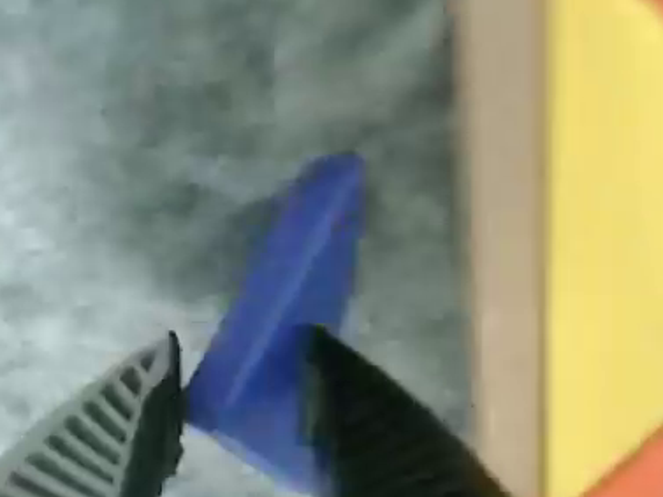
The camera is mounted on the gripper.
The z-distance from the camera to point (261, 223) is 4.5 inches.
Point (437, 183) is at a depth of 4.4 inches.
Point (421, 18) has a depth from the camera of 4.0 inches.
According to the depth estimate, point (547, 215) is 4.3 inches from the camera.
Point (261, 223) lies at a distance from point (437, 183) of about 1.0 inches.
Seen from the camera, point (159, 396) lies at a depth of 4.2 inches.
